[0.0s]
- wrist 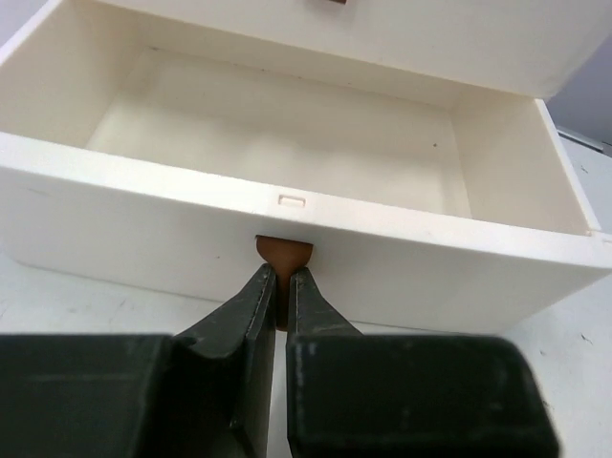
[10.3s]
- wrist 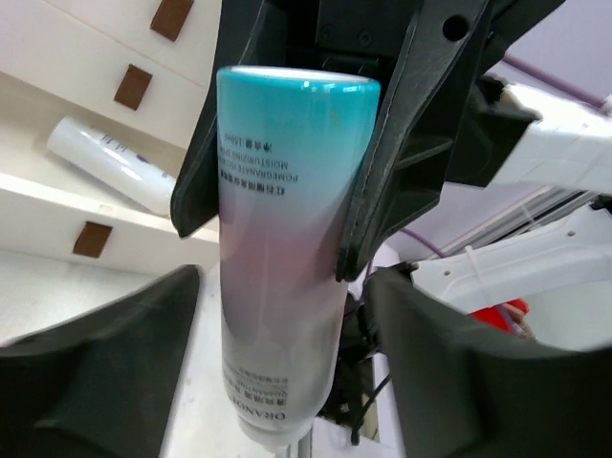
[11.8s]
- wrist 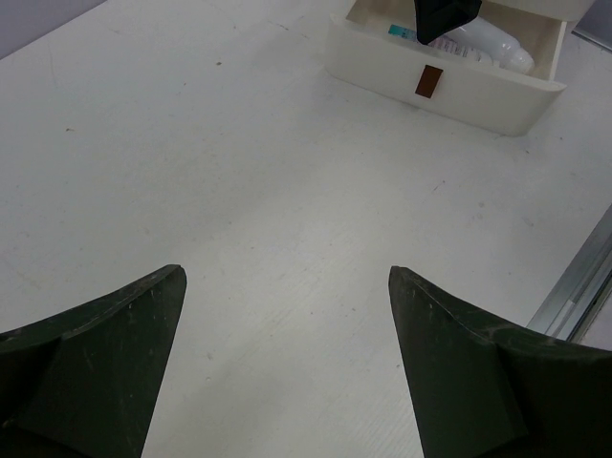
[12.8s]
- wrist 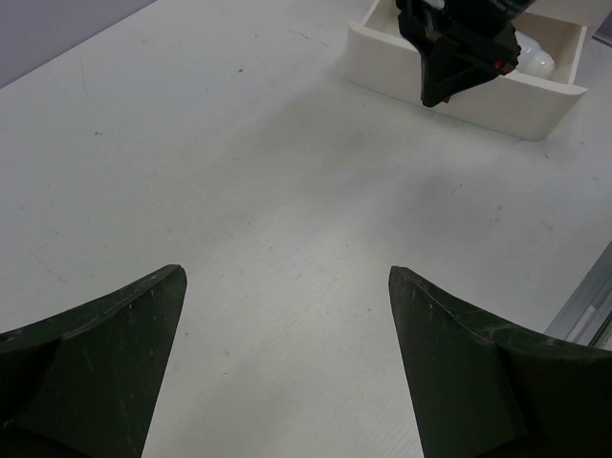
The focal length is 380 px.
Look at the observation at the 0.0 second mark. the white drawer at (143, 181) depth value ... 116 millimetres.
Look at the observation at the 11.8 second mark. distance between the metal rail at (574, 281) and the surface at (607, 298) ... 33 millimetres.
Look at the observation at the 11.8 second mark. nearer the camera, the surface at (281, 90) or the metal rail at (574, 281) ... The metal rail at (574, 281).
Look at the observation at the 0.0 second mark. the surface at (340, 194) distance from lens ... 225 millimetres.
